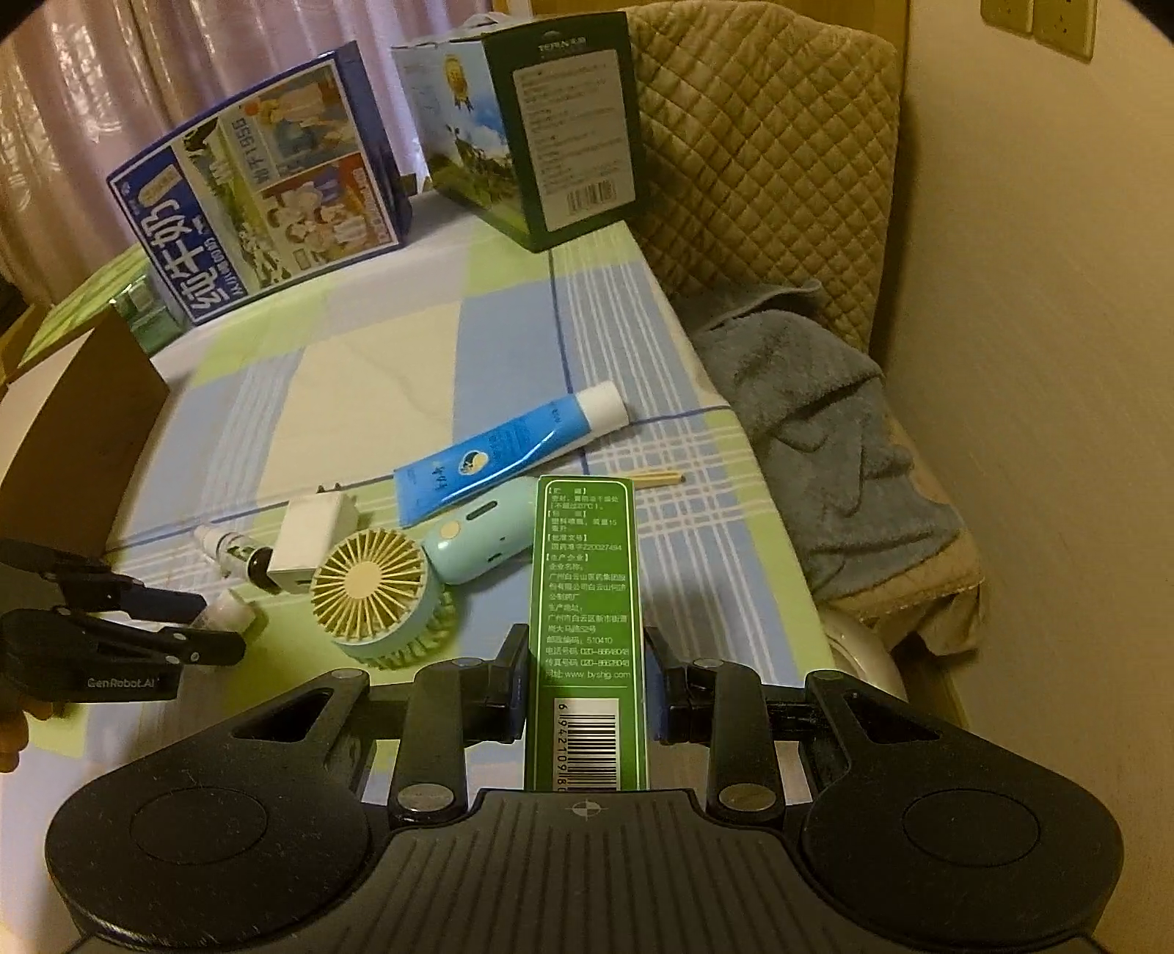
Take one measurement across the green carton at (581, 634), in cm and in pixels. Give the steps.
Real size ≈ 2.7 cm
Edges: (529, 634), (644, 634)
Size in the image = 644 − 529 = 115 px
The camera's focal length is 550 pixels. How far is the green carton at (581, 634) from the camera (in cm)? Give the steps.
Distance from the camera = focal length × real size ÷ size in the image = 550 × 2.7 ÷ 115 = 12.9 cm
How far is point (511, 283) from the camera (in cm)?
41.9
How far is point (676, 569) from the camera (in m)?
0.258
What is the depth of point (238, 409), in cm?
38.8
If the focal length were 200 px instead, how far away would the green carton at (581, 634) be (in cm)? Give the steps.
Distance from the camera = focal length × real size ÷ size in the image = 200 × 2.7 ÷ 115 = 4.7 cm
